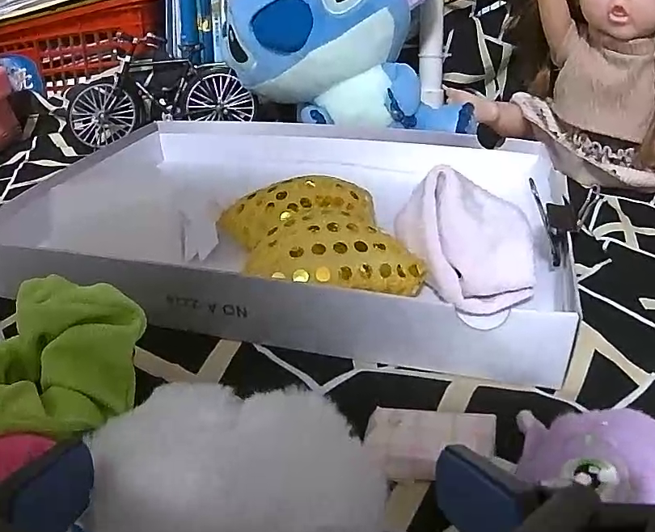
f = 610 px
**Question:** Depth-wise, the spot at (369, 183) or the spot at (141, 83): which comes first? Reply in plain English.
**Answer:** The spot at (369, 183) is the nearer one.

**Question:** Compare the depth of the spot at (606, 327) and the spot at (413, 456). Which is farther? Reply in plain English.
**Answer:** The spot at (606, 327).

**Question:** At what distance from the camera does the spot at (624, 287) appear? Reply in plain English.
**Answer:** About 11.6 in.

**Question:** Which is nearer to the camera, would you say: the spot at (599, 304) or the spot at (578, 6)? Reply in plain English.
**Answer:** The spot at (599, 304) is closest.

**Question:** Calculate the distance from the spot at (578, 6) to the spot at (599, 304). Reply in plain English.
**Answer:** I get 10.0 in.

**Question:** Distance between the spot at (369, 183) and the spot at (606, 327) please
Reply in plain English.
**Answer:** The distance is about 7.5 in.

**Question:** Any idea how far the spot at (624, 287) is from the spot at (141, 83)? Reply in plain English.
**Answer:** 17.5 in

